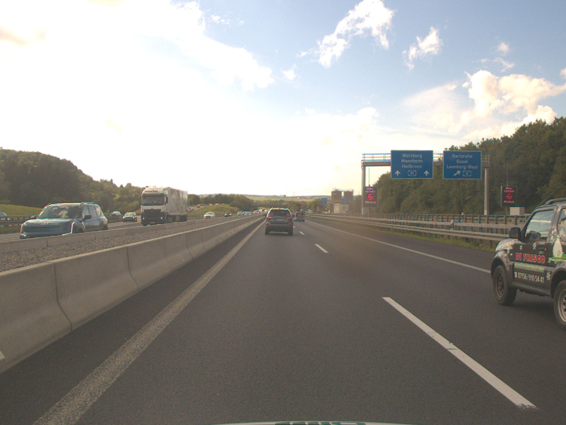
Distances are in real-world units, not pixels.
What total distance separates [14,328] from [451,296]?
25.0 feet

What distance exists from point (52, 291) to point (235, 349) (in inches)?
92.6

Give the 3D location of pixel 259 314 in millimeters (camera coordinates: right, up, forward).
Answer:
(-352, -1459, 8574)

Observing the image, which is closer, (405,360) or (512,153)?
(405,360)

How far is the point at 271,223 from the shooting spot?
118 feet

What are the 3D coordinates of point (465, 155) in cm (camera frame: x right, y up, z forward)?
(2352, 698, 7353)

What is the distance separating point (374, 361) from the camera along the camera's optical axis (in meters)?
5.99

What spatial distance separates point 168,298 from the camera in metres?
9.89

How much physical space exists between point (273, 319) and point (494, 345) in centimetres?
296

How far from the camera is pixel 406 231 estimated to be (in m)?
43.5

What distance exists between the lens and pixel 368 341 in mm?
6837

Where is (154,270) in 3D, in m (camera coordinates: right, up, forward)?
(-2.73, -1.17, 12.19)

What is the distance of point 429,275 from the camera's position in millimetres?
14018

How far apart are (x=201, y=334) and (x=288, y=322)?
4.40 feet

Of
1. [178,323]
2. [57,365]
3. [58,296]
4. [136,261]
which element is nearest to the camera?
[57,365]

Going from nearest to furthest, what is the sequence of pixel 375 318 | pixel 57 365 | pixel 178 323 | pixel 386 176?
pixel 57 365 → pixel 178 323 → pixel 375 318 → pixel 386 176

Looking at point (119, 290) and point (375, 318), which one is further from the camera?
point (119, 290)

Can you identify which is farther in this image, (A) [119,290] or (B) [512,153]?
(B) [512,153]

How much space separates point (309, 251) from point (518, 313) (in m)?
13.9

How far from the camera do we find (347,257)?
1965 cm

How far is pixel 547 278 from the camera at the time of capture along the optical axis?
8.29 m

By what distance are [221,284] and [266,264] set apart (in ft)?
16.4

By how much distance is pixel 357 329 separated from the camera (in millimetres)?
7596
